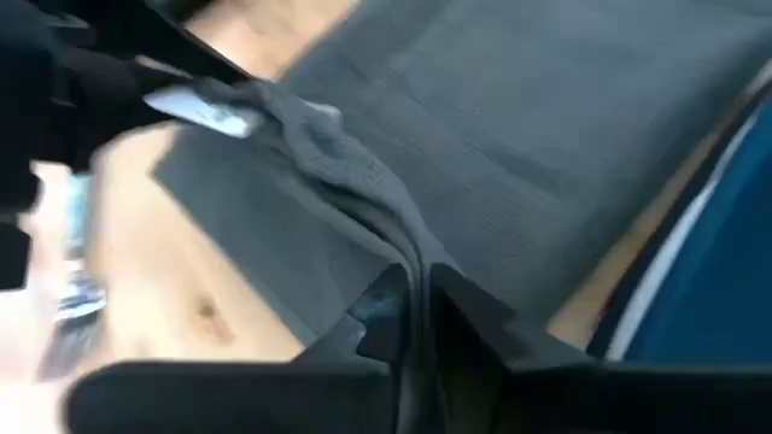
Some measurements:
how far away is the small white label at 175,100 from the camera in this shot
6.1 inches
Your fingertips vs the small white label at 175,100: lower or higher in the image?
Lower
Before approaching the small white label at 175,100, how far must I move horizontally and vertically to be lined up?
Left by 3.7 inches / up by 1.8 inches
